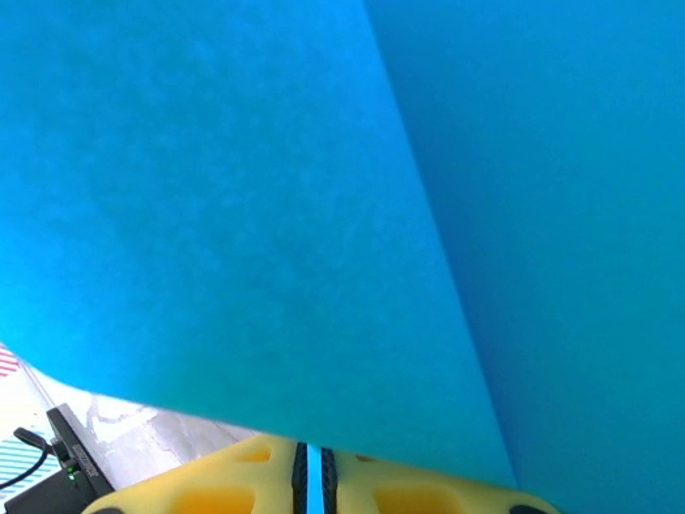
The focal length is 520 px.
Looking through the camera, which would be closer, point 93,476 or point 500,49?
point 500,49

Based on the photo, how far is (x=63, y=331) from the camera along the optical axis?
57 mm

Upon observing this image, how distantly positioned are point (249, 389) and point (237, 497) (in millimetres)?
18

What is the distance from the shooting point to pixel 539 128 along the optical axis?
46 millimetres

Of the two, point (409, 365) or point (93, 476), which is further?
point (93, 476)

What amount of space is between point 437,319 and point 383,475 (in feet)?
0.086

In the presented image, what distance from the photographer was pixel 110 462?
0.381 meters

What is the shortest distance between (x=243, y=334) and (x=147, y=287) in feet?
0.039

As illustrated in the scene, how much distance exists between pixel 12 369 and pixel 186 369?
0.723 metres

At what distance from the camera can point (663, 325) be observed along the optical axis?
0.151 ft

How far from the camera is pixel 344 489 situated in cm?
6.7

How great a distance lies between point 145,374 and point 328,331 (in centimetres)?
2.3

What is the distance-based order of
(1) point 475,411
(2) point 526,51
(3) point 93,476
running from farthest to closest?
(3) point 93,476
(1) point 475,411
(2) point 526,51

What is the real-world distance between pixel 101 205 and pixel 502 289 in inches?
1.68

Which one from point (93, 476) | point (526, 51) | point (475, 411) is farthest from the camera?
point (93, 476)

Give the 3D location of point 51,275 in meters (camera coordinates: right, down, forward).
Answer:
(-0.031, 0.002, 0.053)

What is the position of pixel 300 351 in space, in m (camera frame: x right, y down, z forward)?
(-0.005, 0.011, 0.059)

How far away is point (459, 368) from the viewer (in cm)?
6.2

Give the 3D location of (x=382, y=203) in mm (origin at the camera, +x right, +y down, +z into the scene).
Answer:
(4, -6, 54)

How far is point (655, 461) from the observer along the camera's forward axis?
52 mm

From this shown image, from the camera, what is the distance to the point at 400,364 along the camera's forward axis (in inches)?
2.40

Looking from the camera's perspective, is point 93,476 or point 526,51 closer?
point 526,51

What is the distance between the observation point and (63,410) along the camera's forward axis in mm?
457
